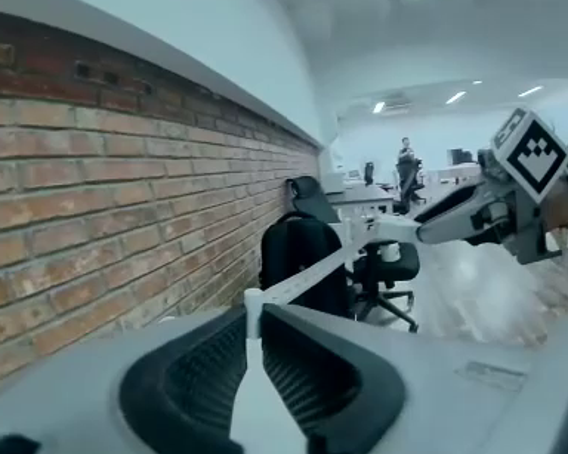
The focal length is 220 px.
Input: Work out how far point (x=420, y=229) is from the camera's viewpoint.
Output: 26.4 cm
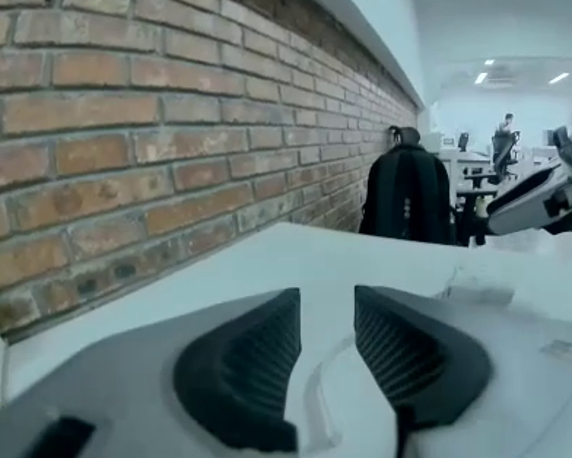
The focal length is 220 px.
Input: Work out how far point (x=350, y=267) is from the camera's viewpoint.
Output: 35.9 cm
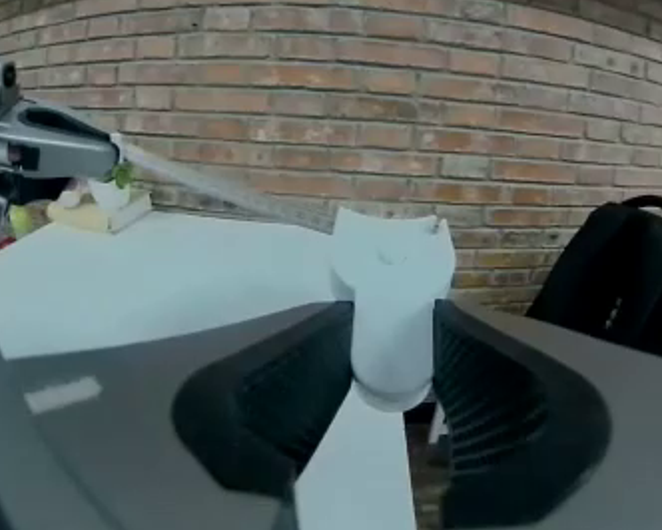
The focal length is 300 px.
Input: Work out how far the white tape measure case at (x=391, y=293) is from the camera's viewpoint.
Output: 11.2 cm
